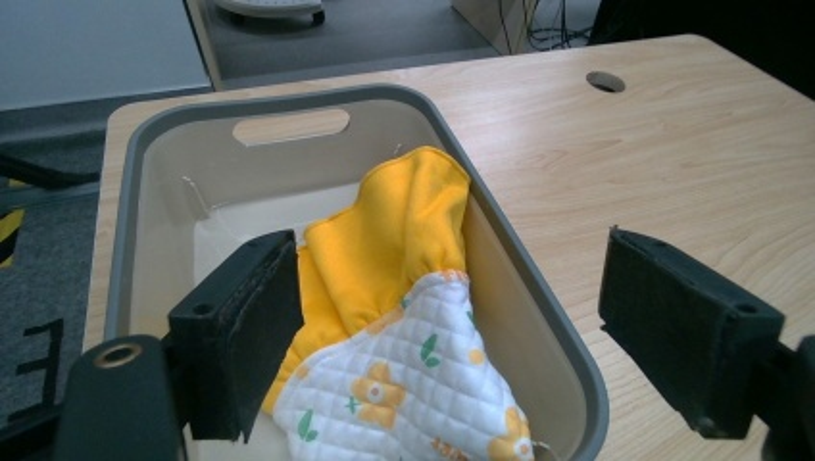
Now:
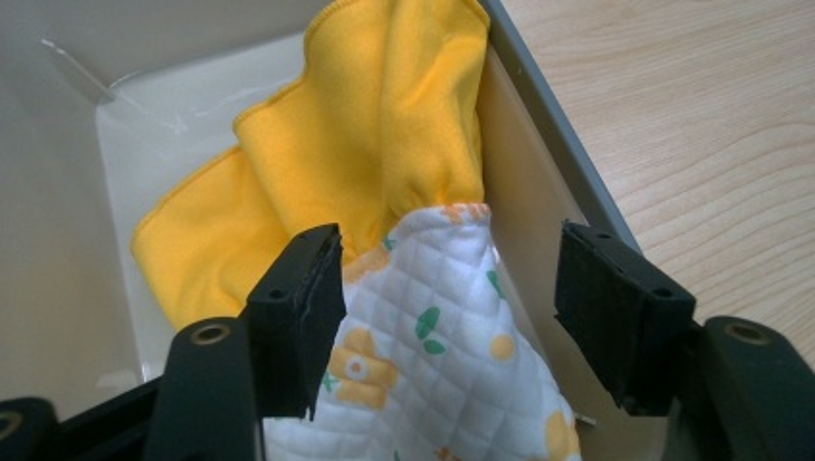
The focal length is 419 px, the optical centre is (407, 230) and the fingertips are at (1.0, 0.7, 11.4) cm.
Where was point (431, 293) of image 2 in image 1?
[432, 326]
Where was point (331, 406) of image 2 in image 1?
[353, 425]
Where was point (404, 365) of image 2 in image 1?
[411, 384]
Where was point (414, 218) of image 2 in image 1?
[423, 280]
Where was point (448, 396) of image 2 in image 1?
[441, 396]
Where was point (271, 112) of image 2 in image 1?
[331, 224]
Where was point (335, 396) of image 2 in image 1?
[357, 417]
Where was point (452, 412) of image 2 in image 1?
[444, 406]
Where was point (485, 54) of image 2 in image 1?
[467, 197]
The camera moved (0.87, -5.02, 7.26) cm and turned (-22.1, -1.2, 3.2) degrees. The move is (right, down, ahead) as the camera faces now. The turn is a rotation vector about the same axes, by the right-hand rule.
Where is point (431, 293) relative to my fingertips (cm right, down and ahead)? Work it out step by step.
In image 1: (432, 326)
Lens distortion: small
Corrected for the turn = (432, 326) rotated by (22.1, 1.2, -3.2) degrees = (441, 160)
Parallax in y = 160 − 293 = -133 px
Pixels from centre = 160 − 230 = -70 px
Depth = (focal length × move down − pixels from centre × move ahead) / parallax = (419 × (-5.02) − (-70) × 7.26) / (-133) = (-2103.38 − (-508.2)) / (-133) = -1595.18 / (-133) = 12.0 cm
Right of the camera = (x − centre x) × depth / focal length = (431 − 407) × 12.0 / 419 = 0.7 cm
Down from the camera = (y − centre y) × depth / focal length = (293 − 230) × 12.0 / 419 = 1.8 cm
From the fingertips = (right, down, depth) − fingertips = (0.7, 1.8, 12.0) − (1.0, 0.7, 11.4) = (-0.3, 1.1, 0.6) cm
Would closing now pinch that exact spot? maybe
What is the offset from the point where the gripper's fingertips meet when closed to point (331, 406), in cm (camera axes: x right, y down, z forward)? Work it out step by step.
In image 1: (353, 425)
Lens distortion: small
Corrected for the turn = (353, 425) rotated by (22.1, 1.2, -3.2) degrees = (372, 253)
Parallax in y = 253 − 406 = -153 px
Pixels from centre = 253 − 230 = 23 px
Depth = (focal length × move down − pixels from centre × move ahead) / parallax = (419 × (-5.02) − 23 × 7.26) / (-153) = (-2103.38 − 166.98) / (-153) = -2270.36 / (-153) = 14.8 cm
Right of the camera = (x − centre x) × depth / focal length = (331 − 407) × 14.8 / 419 = -2.7 cm
Down from the camera = (y − centre y) × depth / focal length = (406 − 230) × 14.8 / 419 = 6.2 cm
From the fingertips = (right, down, depth) − fingertips = (-2.7, 6.2, 14.8) − (1.0, 0.7, 11.4) = (-3.7, 5.5, 3.4) cm
Would closing now pinch that exact spot? no
